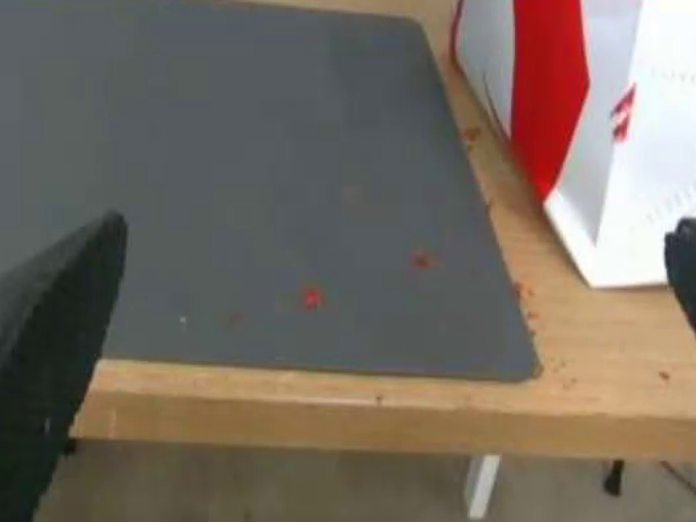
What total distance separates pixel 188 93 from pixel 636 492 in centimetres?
132.0

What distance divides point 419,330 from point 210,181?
14.8cm

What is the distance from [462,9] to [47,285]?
41.6cm

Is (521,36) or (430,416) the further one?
(521,36)

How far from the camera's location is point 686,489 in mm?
1462

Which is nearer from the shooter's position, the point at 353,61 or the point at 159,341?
the point at 159,341

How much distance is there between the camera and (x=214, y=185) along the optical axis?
38.0 cm

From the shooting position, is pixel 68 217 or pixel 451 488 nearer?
pixel 68 217

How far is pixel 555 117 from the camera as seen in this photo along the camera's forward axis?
0.353 meters

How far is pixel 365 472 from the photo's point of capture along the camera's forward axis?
1.364 metres

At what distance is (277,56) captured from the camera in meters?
0.531

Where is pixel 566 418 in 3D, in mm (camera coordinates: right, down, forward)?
(95, 52, 286)

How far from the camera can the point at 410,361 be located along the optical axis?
0.296m

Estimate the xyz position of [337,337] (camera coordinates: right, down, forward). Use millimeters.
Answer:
(-5, 26, 301)

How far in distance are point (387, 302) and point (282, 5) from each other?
36.5cm

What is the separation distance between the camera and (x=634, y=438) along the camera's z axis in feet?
0.958

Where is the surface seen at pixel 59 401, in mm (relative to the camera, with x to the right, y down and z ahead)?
(-42, 15, 94)

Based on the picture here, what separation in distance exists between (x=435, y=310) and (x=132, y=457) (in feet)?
3.707

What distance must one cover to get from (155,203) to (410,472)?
110.1 cm

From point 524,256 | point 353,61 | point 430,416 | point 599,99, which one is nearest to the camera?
point 430,416

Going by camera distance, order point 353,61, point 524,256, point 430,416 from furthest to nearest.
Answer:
point 353,61
point 524,256
point 430,416

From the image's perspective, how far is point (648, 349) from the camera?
1.052 feet

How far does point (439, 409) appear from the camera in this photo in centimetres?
28.0
